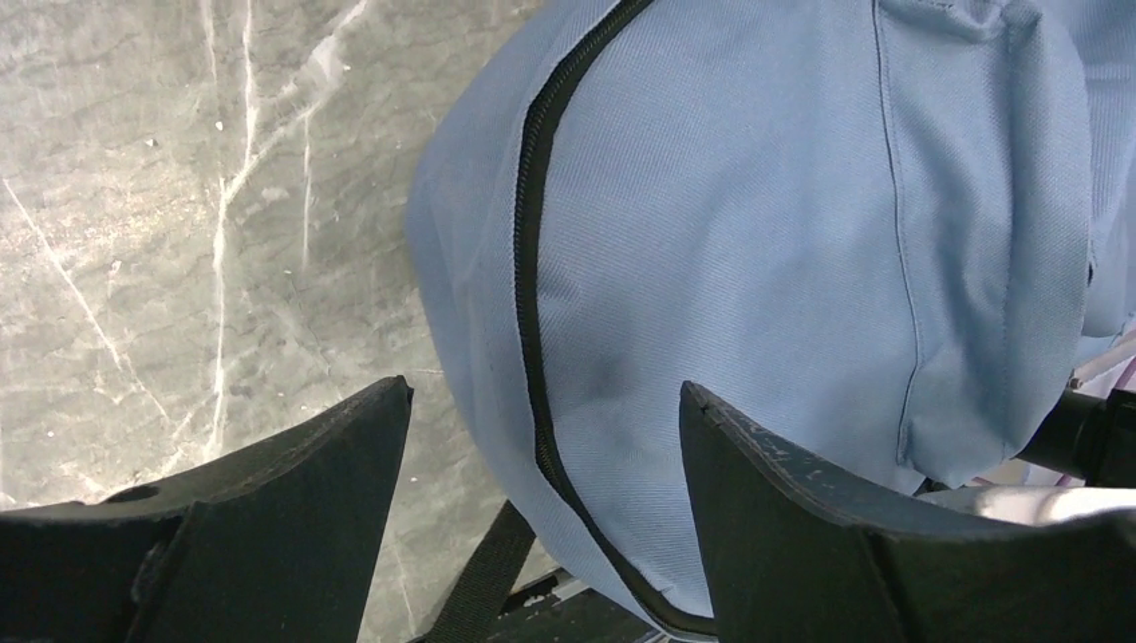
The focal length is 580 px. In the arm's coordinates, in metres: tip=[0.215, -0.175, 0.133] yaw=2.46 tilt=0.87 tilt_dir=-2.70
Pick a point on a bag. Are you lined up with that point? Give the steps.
Bag: at (783, 201)
Spot straight below the gripper: (508, 374)
Offset right in the image ≈ 0.110 m
Offset up in the image ≈ 0.055 m
Image right, in the arm's axes = (cos(yaw), sin(yaw)) = (cos(2.46), sin(2.46)) = (-0.777, 0.630)
Image up, in the arm's axes = (-sin(yaw), cos(yaw)) = (-0.630, -0.777)
Move = offset right · image right + offset up · image up = 0.110 · (-0.777, 0.630) + 0.055 · (-0.630, -0.777) = (-0.120, 0.027) m
Target = tip + move = (0.215, -0.175) + (-0.120, 0.027) = (0.095, -0.148) m
Length of the move = √((-0.120)² + 0.027²) = 0.123 m
Lined up (within 0.02 m)? 0.123 ≥ 0.02, so no
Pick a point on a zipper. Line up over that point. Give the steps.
Zipper: at (527, 248)
Spot straight below the gripper: (508, 374)
Offset right in the image ≈ 0.003 m
Offset up in the image ≈ 0.037 m
Image right, in the arm's axes = (cos(yaw), sin(yaw)) = (cos(2.46), sin(2.46)) = (-0.777, 0.630)
Image up, in the arm's axes = (-sin(yaw), cos(yaw)) = (-0.630, -0.777)
Move = offset right · image right + offset up · image up = 0.003 · (-0.777, 0.630) + 0.037 · (-0.630, -0.777) = (-0.026, -0.027) m
Target = tip + move = (0.215, -0.175) + (-0.026, -0.027) = (0.189, -0.202) m
Length of the move = √((-0.026)² + (-0.027)²) = 0.037 m
Lined up already (within 0.02 m)? 0.037 ≥ 0.02, so no
